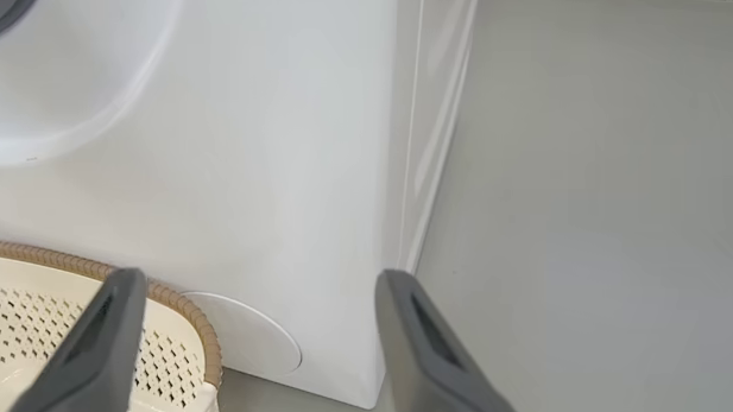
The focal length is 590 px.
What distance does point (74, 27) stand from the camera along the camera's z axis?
0.26 m

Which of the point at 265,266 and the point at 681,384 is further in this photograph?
the point at 681,384

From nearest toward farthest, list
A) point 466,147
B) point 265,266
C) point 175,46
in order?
point 175,46 < point 265,266 < point 466,147

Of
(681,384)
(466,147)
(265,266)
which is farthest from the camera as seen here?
(466,147)

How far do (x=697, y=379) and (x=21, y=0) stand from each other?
527 mm

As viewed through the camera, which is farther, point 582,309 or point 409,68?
point 582,309

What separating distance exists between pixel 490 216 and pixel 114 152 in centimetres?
39.4

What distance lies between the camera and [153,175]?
11.72 inches

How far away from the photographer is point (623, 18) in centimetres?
82.8

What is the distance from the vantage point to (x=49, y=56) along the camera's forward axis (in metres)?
0.28

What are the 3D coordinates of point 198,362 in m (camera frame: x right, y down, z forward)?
(-0.109, 0.103, 0.369)

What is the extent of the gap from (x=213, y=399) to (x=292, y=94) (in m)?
0.19

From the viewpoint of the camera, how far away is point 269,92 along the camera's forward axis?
0.788 ft

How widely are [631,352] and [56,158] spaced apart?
450 millimetres

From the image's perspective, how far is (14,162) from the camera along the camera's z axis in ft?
1.08

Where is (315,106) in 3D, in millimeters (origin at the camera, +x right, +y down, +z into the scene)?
(-22, -41, 239)

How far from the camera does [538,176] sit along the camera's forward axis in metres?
0.63

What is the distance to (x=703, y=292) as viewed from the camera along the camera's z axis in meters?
0.54

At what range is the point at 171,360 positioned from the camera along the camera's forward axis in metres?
0.40

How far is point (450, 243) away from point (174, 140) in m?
0.35

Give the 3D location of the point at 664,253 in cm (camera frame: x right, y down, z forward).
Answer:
(25.5, 4.1, 57.0)

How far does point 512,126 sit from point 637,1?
0.32 metres

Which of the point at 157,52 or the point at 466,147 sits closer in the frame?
the point at 157,52
